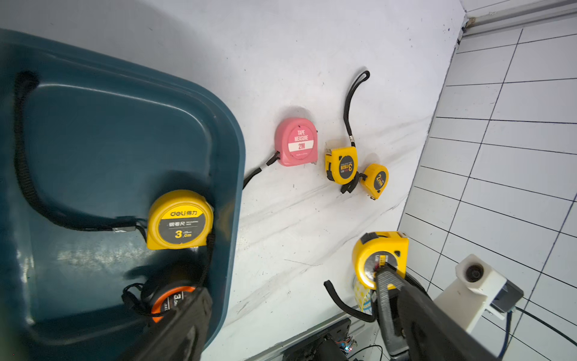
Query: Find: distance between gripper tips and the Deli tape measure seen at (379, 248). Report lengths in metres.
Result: Around 0.145m.
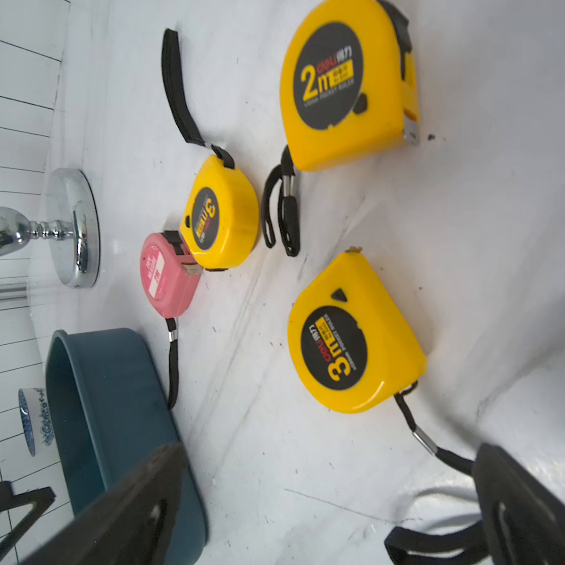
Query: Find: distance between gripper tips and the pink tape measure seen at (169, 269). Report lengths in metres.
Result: Around 0.196m.
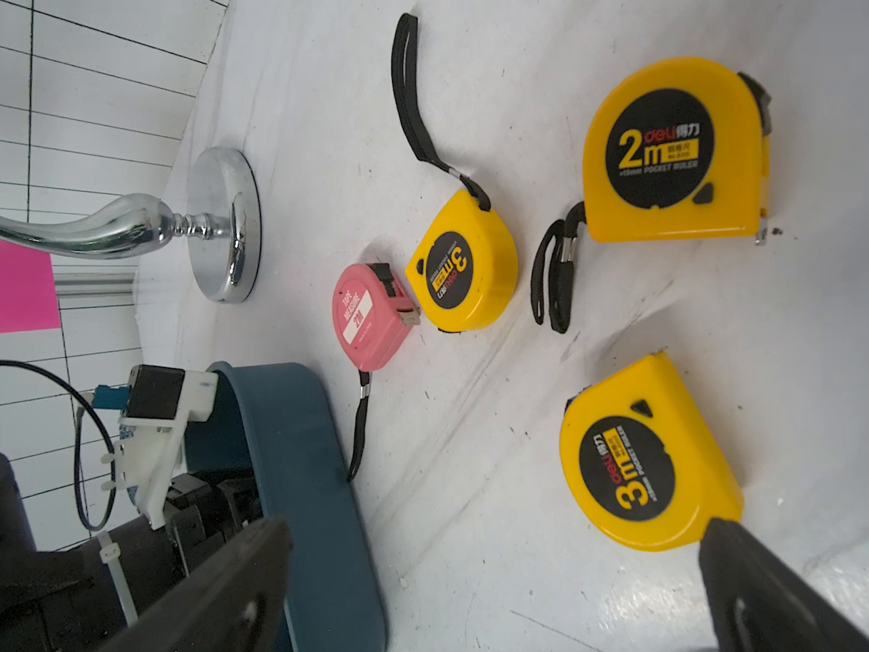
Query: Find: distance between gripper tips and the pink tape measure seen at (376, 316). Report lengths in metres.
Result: Around 0.185m.
